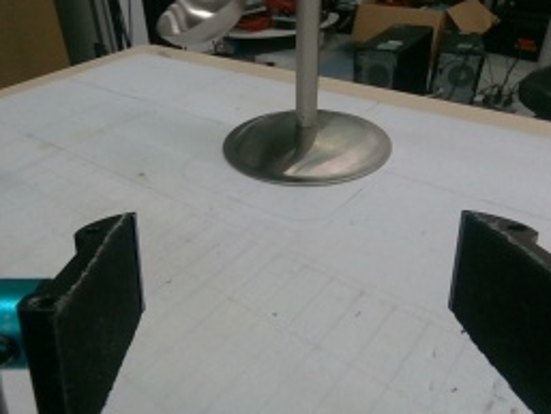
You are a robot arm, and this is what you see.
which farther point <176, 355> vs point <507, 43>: Point <507, 43>
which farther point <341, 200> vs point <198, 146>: Point <198, 146>
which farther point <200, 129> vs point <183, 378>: Point <200, 129>
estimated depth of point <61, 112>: 51.1 cm
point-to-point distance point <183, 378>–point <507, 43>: 307.2 cm
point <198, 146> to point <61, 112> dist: 19.5 cm
